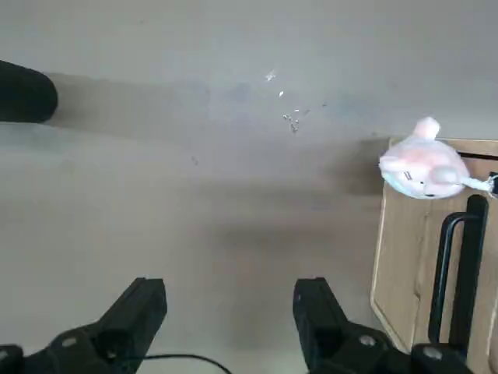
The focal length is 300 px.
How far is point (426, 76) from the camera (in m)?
0.536
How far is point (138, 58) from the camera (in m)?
0.541
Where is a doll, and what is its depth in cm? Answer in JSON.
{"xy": [423, 167], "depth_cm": 32.2}
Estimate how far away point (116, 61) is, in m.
0.543
